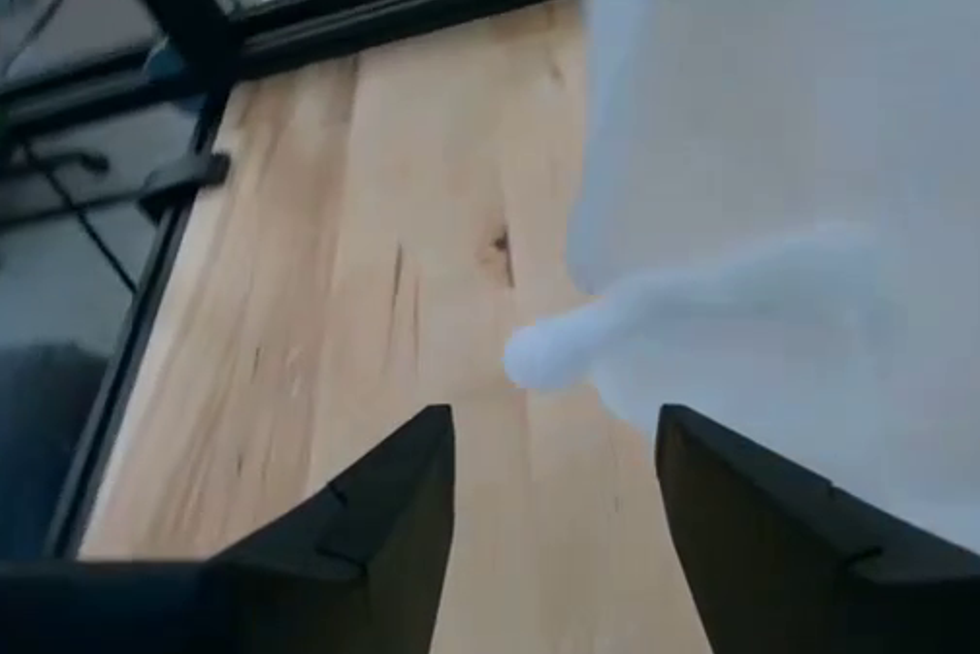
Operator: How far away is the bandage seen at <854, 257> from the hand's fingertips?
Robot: My estimate: 18.5 cm.
